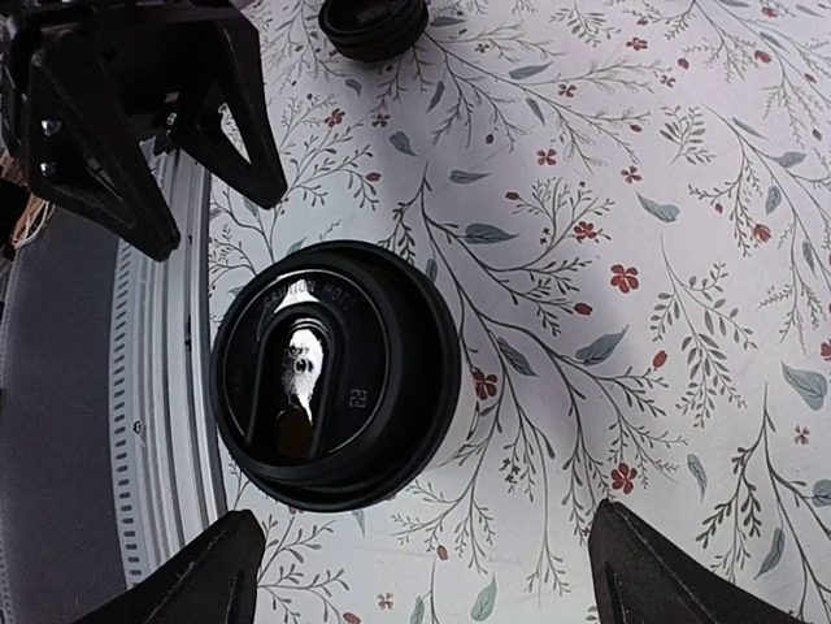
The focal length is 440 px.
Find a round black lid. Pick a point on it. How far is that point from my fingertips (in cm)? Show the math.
Where the fingertips would meet: pixel (423, 535), depth ≈ 9.3 cm
Round black lid: pixel (335, 371), depth ≈ 11.8 cm
Forward = object depth - fingertip depth = 11.8 - 9.3 = 2.5 cm
Right of the fingertips ≈ -2.4 cm
Down from the fingertips ≈ -3.6 cm
Total distance = √(forward² + right² + down²) = √(2.5² + (-2.4)² + (-3.6)²) = 5.0 cm
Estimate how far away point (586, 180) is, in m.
0.25
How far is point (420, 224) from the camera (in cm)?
27.5
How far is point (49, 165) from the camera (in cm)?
11.8
